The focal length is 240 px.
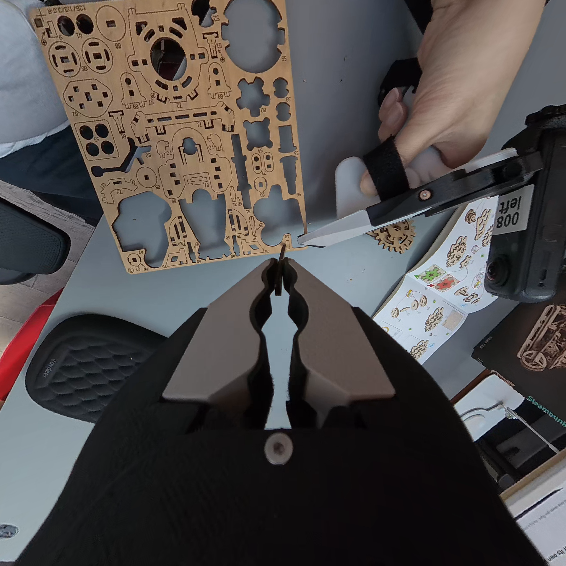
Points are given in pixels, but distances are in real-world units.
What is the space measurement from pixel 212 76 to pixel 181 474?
0.220 meters

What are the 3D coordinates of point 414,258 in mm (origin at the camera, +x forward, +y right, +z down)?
(286, 158, -29)

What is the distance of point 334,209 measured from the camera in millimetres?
240

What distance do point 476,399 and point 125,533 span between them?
1.931ft

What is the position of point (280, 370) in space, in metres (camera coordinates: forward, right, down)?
(0.315, -0.004, 0.116)

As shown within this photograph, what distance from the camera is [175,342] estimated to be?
0.081 m

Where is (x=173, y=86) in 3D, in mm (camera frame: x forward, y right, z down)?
(166, -76, -137)

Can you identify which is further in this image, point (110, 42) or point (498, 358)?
point (498, 358)

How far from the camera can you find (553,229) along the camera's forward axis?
15.5 centimetres

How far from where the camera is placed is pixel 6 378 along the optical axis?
741 mm

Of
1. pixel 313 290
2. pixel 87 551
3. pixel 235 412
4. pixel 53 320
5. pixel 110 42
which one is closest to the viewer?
pixel 87 551

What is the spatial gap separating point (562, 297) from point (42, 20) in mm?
581

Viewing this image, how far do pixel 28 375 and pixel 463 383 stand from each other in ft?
1.965

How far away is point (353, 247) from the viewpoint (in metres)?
0.263

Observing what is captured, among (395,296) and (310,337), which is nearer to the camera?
(310,337)

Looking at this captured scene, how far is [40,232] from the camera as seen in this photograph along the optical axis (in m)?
0.293

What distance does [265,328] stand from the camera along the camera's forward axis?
11.08 inches

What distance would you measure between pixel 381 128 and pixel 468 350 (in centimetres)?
37.5

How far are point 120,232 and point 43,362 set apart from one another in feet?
0.475

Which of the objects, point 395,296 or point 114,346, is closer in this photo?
point 114,346

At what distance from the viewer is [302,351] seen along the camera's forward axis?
0.077 m

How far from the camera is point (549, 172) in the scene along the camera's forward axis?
15.2cm

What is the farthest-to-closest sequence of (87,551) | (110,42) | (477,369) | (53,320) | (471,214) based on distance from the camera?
(477,369) > (471,214) > (53,320) > (110,42) > (87,551)
